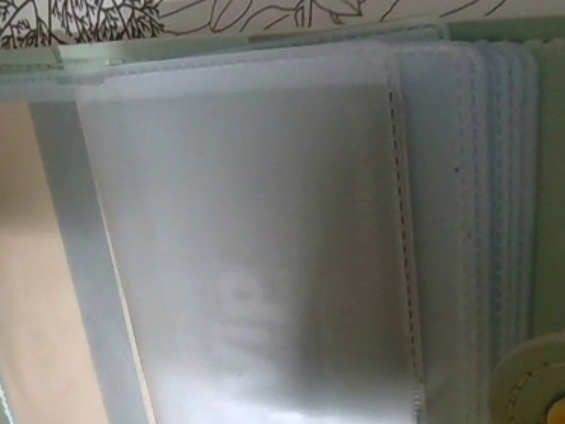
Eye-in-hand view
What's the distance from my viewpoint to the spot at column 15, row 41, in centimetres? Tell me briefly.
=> The depth of the spot at column 15, row 41 is 12.3 centimetres.
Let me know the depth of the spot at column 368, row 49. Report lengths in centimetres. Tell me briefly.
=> The spot at column 368, row 49 lies at roughly 7.9 centimetres from the camera.
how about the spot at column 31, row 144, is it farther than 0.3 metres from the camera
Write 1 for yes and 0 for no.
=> 0
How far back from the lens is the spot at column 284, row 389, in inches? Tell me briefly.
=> From the lens, the spot at column 284, row 389 is about 4.1 inches away.
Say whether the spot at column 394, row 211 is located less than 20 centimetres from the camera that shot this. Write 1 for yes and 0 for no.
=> 1
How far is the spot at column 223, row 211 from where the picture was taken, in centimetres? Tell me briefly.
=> The spot at column 223, row 211 has a depth from the camera of 9.9 centimetres.
